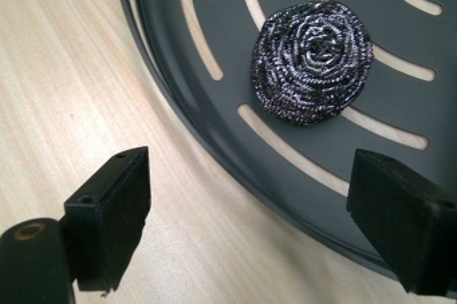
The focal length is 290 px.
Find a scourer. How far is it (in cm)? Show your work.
Pixel: (311, 59)
Edges: (252, 85), (369, 38)
Size in pixels = sqrt((369 - 252)^2 + (85 - 38)^2) = 126 px
Physical size ≈ 6.0 cm
Distance from the camera = focal length * physical size / size in pixels = 290 * 6.0 / 126 = 13.8 cm
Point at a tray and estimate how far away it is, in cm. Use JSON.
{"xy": [406, 97], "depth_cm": 16.7}
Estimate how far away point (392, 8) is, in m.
0.17
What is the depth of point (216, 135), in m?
0.17
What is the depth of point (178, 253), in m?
0.17
